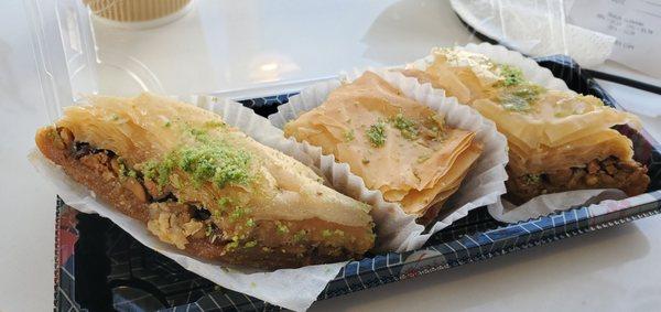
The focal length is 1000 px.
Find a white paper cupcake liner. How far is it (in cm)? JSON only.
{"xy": [392, 213], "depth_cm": 27.7}
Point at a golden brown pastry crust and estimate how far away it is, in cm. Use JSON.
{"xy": [204, 184], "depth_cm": 25.8}
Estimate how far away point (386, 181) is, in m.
0.28
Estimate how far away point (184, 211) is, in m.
0.26
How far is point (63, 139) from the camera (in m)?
0.27
